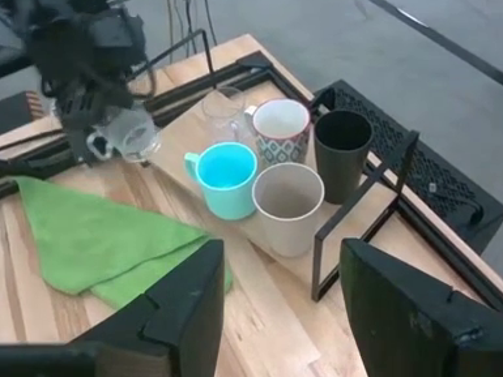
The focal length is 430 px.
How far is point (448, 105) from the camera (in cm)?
196.4
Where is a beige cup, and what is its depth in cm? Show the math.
Position in the image: (288, 189)
Edge pixels: (288, 163), (288, 256)
Size in pixels = 256 - 163 = 93 px
Real size ~ 12.9 cm
Depth = focal length * real size / size in pixels = 430 * 12.9 / 93 = 59.6 cm
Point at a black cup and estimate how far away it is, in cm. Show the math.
Position in the image: (342, 127)
Edge pixels: (316, 157), (366, 157)
Size in pixels = 366 - 316 = 50 px
Real size ~ 6.4 cm
Depth = focal length * real size / size in pixels = 430 * 6.4 / 50 = 55.0 cm
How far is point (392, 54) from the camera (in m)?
2.25
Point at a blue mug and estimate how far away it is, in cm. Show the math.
Position in the image: (221, 167)
Edge pixels: (220, 144), (220, 217)
Size in pixels = 217 - 144 = 73 px
Real size ~ 10.7 cm
Depth = focal length * real size / size in pixels = 430 * 10.7 / 73 = 63.0 cm
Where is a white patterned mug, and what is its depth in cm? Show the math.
Position in the image: (280, 118)
Edge pixels: (256, 133), (310, 129)
Size in pixels = sqrt((310 - 256)**2 + (133 - 129)**2) = 54 px
Real size ~ 7.8 cm
Depth = focal length * real size / size in pixels = 430 * 7.8 / 54 = 62.1 cm
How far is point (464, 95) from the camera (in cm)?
198.9
